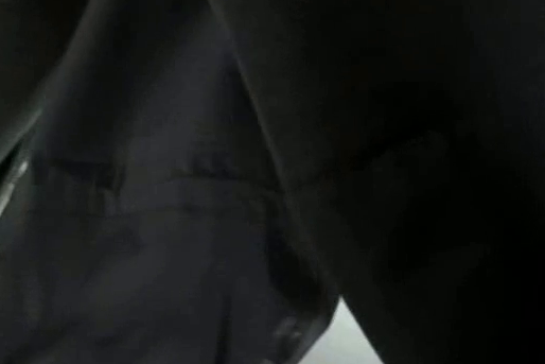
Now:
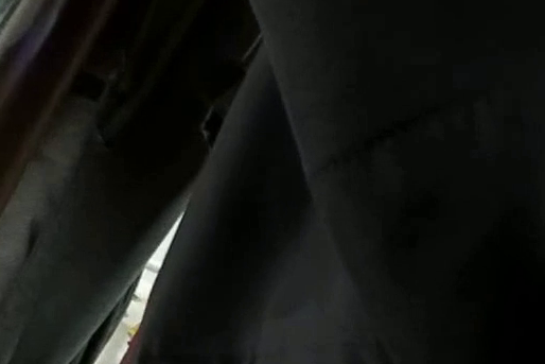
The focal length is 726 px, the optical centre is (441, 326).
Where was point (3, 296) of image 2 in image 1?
out of view
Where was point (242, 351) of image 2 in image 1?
[115, 159]
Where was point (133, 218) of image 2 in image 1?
[31, 62]
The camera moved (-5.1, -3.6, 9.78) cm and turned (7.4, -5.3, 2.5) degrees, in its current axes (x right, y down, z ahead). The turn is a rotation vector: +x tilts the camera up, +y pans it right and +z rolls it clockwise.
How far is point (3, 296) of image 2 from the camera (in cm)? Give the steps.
Same point in image 1: out of view, so can't triangulate
Estimated depth ≈ 40.8 cm
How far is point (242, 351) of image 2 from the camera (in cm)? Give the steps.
Same point in image 1: (115, 159)
Lens distortion: small
With the camera's turn undone = (115, 159) rotated by (-7.4, 5.3, -2.5) degrees = (194, 272)
Shift in y = 272 − 351 = -79 px
Pixels from centre = 272 − 326 = -54 px
Depth = (focal length × move down − pixels from centre × move ahead) / shift = (726 × (-3.6) − (-54) × 9.78) / (-79) = (-2613.6 − (-528.12)) / (-79) = -2085.48 / (-79) = 26.4 cm
